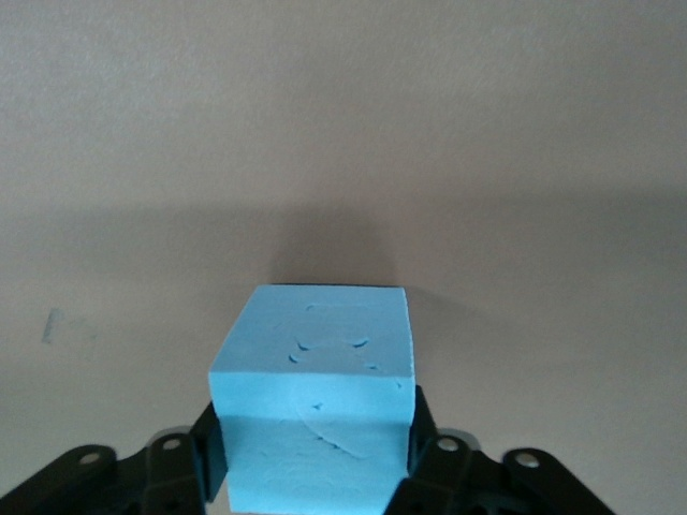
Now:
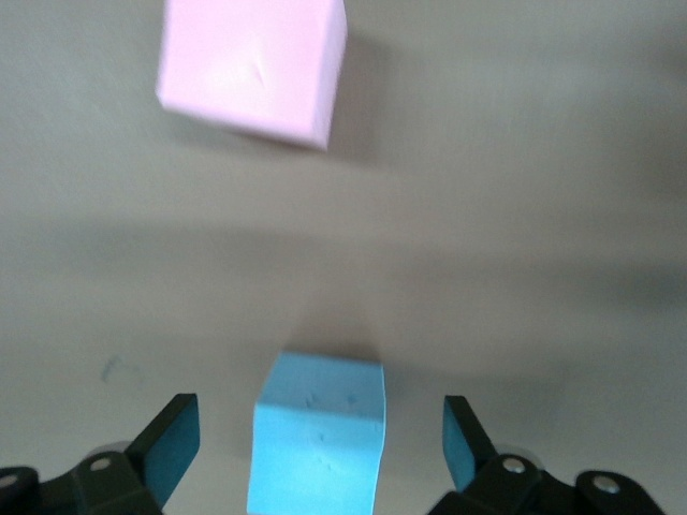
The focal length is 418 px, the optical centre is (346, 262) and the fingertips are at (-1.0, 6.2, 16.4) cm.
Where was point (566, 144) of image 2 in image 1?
out of view
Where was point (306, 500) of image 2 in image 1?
[311, 492]
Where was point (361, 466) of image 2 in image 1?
[382, 440]
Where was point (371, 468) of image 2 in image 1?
[399, 442]
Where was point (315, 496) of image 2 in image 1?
[321, 488]
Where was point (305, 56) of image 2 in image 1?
out of view
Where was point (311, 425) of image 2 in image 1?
[299, 392]
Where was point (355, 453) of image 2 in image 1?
[372, 423]
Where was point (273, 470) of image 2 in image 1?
[256, 457]
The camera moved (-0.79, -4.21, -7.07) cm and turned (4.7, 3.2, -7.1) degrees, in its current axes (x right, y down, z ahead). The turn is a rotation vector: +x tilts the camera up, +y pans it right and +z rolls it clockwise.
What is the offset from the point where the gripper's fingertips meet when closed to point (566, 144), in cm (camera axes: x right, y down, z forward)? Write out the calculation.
In image 1: out of view, so can't triangulate
Depth by eye ≈ 21.3 cm
Right of the camera = (x − centre x) × depth / focal length = (566 − 346) × 21.3 / 418 = 11.2 cm
Down from the camera = (y − centre y) × depth / focal length = (144 − 262) × 21.3 / 418 = -6.0 cm
From the fingertips = (right, down, depth) − fingertips = (11.2, -6.0, 21.3) − (-1.0, 6.2, 16.4) = (12.2, -12.2, 4.9) cm
Between the fingers? no
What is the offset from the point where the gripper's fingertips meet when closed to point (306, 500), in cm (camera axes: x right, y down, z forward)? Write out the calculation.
In image 1: (311, 492)
Lens distortion: small
With the camera's turn undone = (311, 492) rotated by (-4.7, -3.2, 7.1) degrees = (253, 533)
Parallax in x = 253 − 306 = -53 px
Pixels from centre = 253 − 346 = -93 px
Depth = (focal length × move right − pixels from centre × move ahead) / parallax = (418 × (-0.79) − (-93) × (-7.07)) / (-53) = (-330.22 − 657.51) / (-53) = -987.73 / (-53) = 18.6 cm
Right of the camera = (x − centre x) × depth / focal length = (306 − 346) × 18.6 / 418 = -1.8 cm
Down from the camera = (y − centre y) × depth / focal length = (500 − 262) × 18.6 / 418 = 10.6 cm
From the fingertips = (right, down, depth) − fingertips = (-1.8, 10.6, 18.6) − (-1.0, 6.2, 16.4) = (-0.8, 4.4, 2.2) cm
Between the fingers? no
